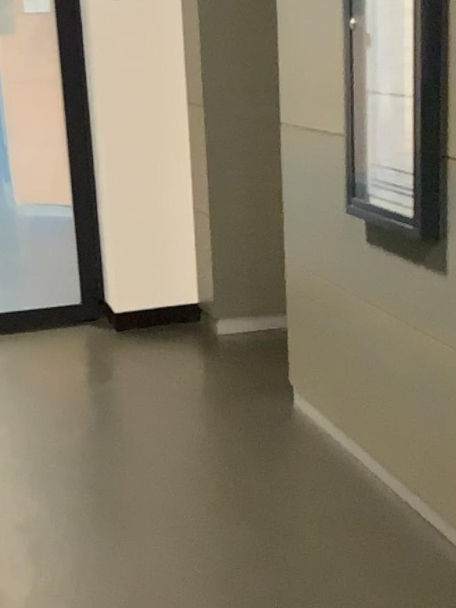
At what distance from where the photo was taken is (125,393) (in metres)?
4.68

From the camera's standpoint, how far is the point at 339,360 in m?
3.94

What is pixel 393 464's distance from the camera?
3.58 metres

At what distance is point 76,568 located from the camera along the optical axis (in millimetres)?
3198

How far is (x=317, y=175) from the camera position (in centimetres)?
396

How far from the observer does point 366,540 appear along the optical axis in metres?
3.30

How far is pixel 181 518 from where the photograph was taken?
11.5 feet
